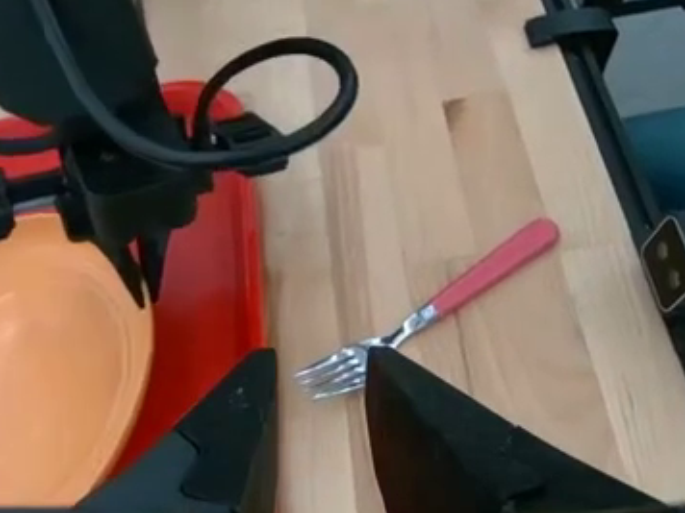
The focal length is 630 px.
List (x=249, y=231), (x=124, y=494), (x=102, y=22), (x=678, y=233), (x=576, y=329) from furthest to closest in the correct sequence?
(x=249, y=231) > (x=576, y=329) > (x=678, y=233) > (x=102, y=22) > (x=124, y=494)

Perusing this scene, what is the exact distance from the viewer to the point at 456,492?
0.225 ft

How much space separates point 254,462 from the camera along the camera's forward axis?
68mm

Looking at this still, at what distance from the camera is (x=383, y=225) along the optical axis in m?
0.428

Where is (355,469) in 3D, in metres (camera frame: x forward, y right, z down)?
(0.352, 0.006, 0.120)

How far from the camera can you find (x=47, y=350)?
401mm

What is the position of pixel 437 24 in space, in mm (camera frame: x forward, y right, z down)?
(515, 74, -186)

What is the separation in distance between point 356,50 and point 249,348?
0.872ft

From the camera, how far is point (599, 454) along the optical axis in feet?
1.131

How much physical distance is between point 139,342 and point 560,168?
11.70 inches

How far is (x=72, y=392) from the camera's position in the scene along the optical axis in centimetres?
38.4

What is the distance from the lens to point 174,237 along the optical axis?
44.1 cm

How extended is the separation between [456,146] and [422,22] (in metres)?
0.130

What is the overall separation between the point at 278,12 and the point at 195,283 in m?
0.267

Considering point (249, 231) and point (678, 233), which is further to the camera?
point (249, 231)

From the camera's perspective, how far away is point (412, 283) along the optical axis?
0.404 m

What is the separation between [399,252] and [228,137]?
139 millimetres

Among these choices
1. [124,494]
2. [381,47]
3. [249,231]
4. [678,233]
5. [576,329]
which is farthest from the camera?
[381,47]

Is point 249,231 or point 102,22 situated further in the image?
point 249,231

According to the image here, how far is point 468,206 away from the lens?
0.427m

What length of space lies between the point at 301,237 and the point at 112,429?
175mm

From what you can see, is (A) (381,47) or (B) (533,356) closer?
(B) (533,356)

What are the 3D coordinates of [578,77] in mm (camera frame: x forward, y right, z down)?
(473, 167, -128)
